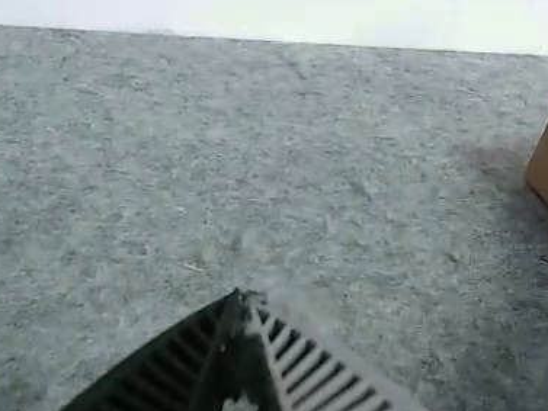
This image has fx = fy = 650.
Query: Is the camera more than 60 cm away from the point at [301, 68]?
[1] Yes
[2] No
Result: [2]
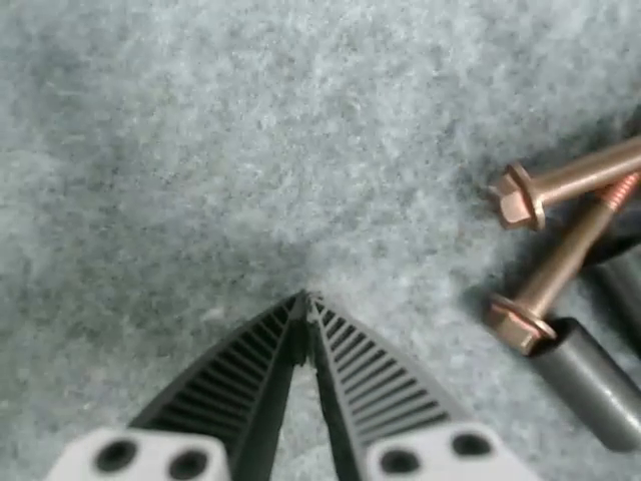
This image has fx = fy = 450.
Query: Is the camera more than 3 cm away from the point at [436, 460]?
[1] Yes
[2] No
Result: [1]
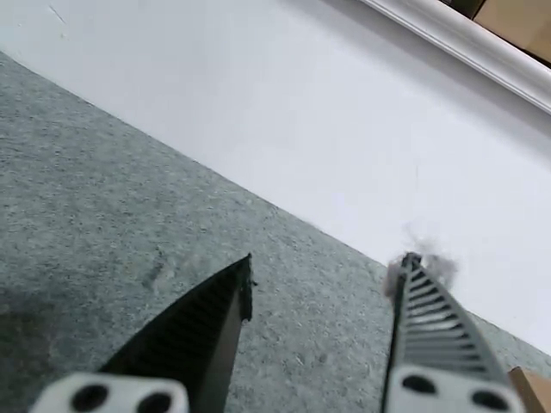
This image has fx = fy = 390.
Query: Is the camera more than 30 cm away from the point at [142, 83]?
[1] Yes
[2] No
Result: [1]
